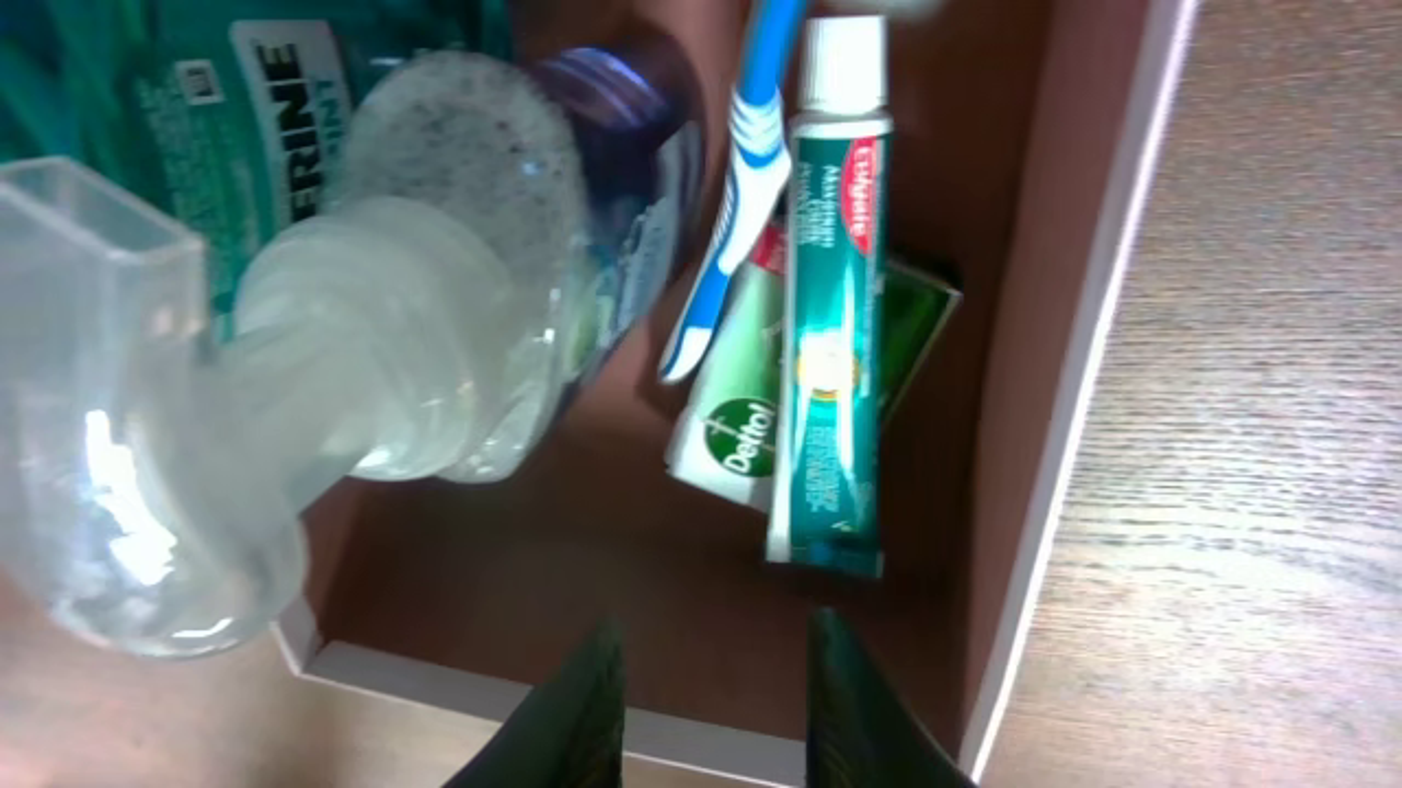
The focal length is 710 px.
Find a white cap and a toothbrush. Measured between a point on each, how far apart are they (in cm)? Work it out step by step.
White cap: at (844, 55), depth ≈ 15.0 cm
Toothbrush: at (756, 174), depth ≈ 16.6 cm
Offset across the image ≈ 2.7 cm
Depth offset = 16.6 − 15.0 = 1.6 cm
Straight-line distance = √(offset across the image² + depth offset²) = √(2.7² + 1.6²) = 3.1 cm
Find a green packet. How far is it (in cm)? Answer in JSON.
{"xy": [728, 427], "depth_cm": 20.8}
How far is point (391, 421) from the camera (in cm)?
9.9
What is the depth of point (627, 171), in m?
0.140
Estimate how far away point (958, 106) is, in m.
0.181
